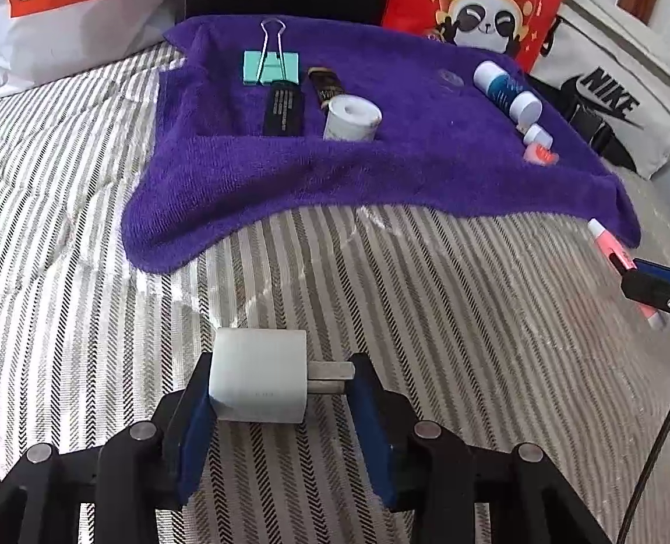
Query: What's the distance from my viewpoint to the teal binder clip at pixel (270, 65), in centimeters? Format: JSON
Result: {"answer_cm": 23.2}
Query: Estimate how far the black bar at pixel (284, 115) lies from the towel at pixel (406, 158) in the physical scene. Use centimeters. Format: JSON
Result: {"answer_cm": 8.2}
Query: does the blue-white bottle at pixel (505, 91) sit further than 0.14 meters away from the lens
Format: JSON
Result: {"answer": true}
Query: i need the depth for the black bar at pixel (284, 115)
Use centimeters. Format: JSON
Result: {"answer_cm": 19.9}
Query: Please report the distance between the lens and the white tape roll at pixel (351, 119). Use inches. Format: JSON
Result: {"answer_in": 7.0}
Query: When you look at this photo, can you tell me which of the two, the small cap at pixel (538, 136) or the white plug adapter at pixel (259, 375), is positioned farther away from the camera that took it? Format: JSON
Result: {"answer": "small cap"}
